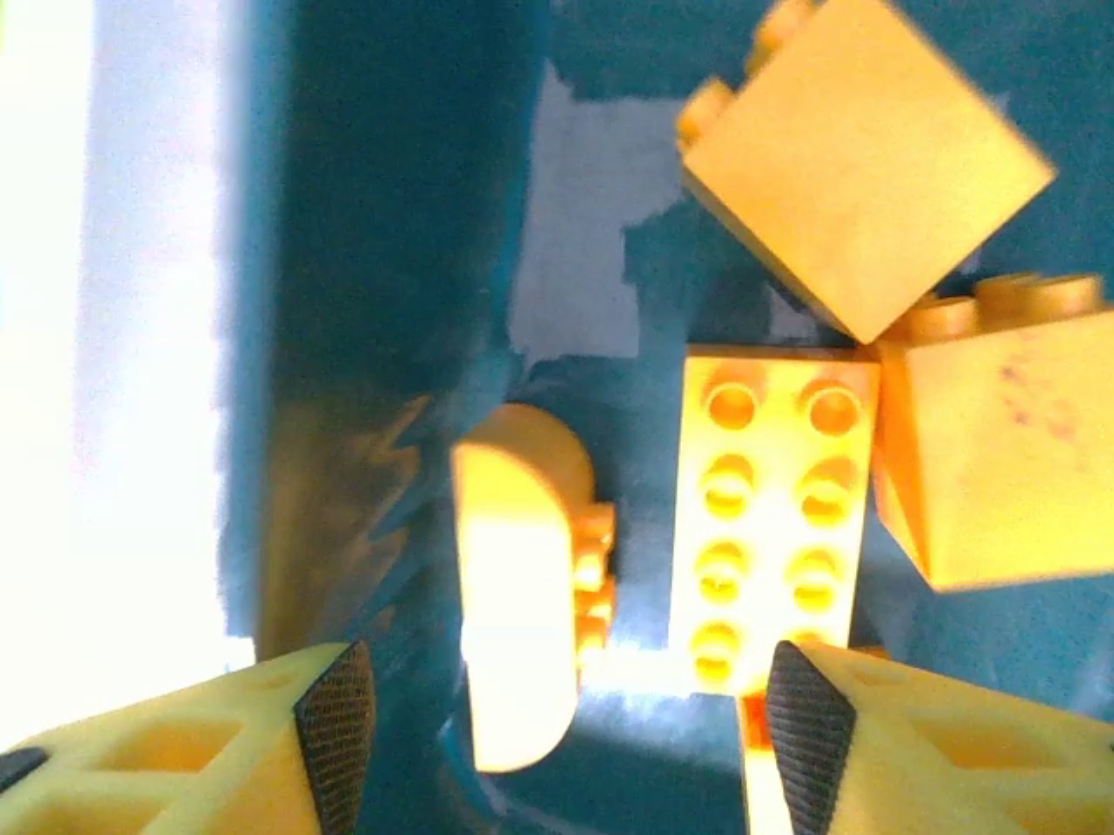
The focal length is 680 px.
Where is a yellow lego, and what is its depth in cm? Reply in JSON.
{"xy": [775, 421], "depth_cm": 11.5}
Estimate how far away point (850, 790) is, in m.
0.07
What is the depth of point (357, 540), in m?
0.11
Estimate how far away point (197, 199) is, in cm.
14.2
